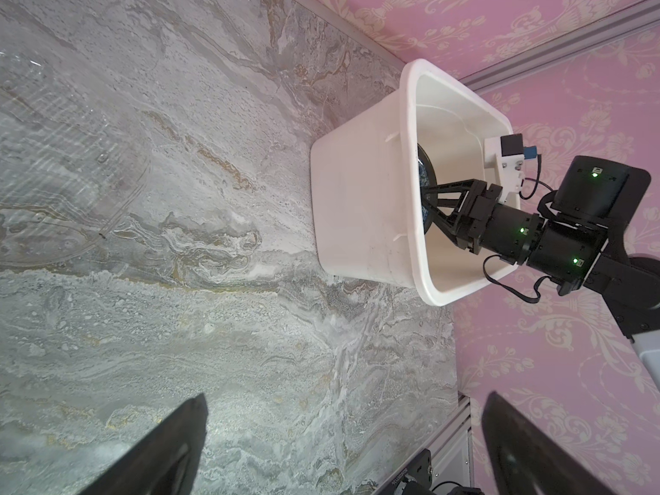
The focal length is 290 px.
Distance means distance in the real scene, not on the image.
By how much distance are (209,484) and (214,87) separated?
392mm

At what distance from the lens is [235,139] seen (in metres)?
0.34

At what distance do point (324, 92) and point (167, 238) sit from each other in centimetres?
29.2

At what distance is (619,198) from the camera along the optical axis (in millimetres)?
272

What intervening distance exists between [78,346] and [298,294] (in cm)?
21.8

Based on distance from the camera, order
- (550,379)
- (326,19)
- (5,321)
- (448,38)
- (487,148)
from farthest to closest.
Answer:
(550,379)
(448,38)
(326,19)
(487,148)
(5,321)

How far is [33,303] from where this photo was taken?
22.8 cm

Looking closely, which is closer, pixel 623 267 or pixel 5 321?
pixel 5 321

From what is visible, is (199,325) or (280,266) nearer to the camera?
(199,325)

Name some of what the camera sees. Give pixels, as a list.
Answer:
- clear glass plate (34, 163)

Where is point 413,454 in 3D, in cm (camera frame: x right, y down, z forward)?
(16.3, 37.5, 55.4)

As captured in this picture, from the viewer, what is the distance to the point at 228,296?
0.33 m

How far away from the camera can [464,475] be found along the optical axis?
2.274 ft

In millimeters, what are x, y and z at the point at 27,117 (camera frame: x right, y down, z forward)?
(-228, -92, 229)

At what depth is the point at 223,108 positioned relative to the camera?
12.91 inches

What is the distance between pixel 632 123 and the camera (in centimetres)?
49.0

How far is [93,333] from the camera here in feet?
0.82

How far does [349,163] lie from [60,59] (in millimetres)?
264
